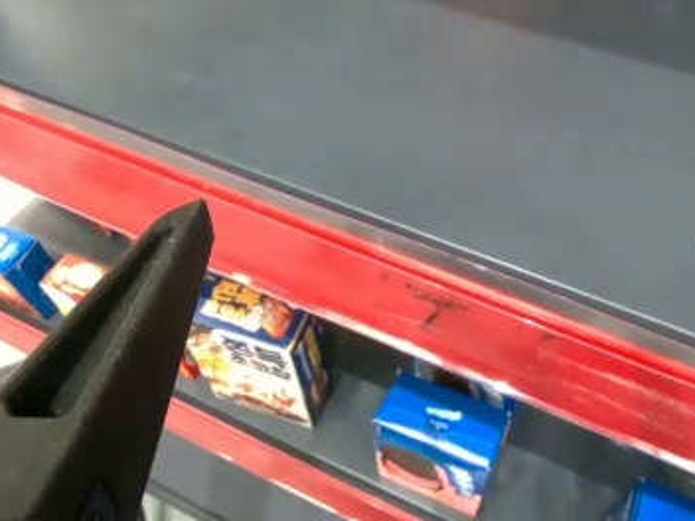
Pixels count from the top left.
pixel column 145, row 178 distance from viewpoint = 12.1 inches
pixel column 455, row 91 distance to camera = 12.1 inches
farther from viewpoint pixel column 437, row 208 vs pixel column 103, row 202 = pixel column 103, row 202
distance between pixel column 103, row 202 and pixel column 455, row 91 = 7.1 inches
